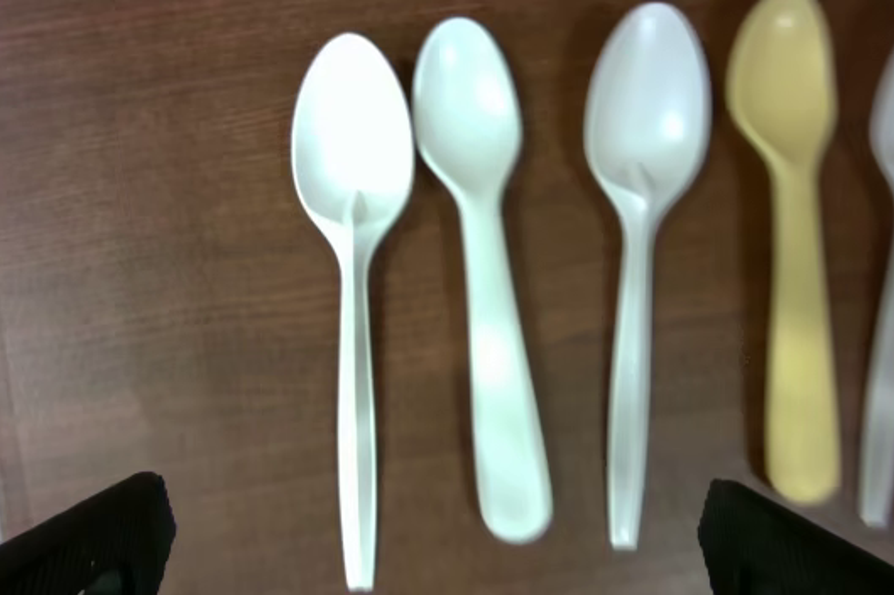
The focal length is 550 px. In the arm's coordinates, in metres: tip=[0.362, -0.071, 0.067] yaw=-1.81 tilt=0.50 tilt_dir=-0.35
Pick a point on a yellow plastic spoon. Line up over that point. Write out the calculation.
Yellow plastic spoon: pixel (783, 103)
Where the gripper would land: (419, 430)
Offset right in the image ≈ 0.114 m
Offset up in the image ≈ 0.104 m
Image right, in the arm's axes = (cos(yaw), sin(yaw)) = (cos(-1.81), sin(-1.81)) = (-0.237, -0.972)
Image up, in the arm's axes = (-sin(yaw), cos(yaw)) = (0.972, -0.237)
Move = offset right × image right + offset up × image up = 0.114 × (-0.237, -0.972) + 0.104 × (0.972, -0.237) = (0.074, -0.135) m
Target = tip + move = (0.362, -0.071) + (0.074, -0.135) = (0.436, -0.206) m
Length of the move = √(0.074² + (-0.135)²) = 0.154 m
Lined up to begin with (within 0.02 m)? 0.154 ≥ 0.02, so no
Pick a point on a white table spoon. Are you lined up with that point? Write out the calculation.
White table spoon: pixel (467, 120)
Where the gripper would land: (419, 430)
Offset right in the image ≈ 0.013 m
Offset up in the image ≈ 0.097 m
Image right, in the arm's axes = (cos(yaw), sin(yaw)) = (cos(-1.81), sin(-1.81)) = (-0.237, -0.972)
Image up, in the arm's axes = (-sin(yaw), cos(yaw)) = (0.972, -0.237)
Move = offset right × image right + offset up × image up = 0.013 × (-0.237, -0.972) + 0.097 × (0.972, -0.237) = (0.091, -0.036) m
Target = tip + move = (0.362, -0.071) + (0.091, -0.036) = (0.453, -0.107) m
Length of the move = √(0.091² + (-0.036)²) = 0.098 m
Lined up (within 0.02 m)? 0.098 ≥ 0.02, so no
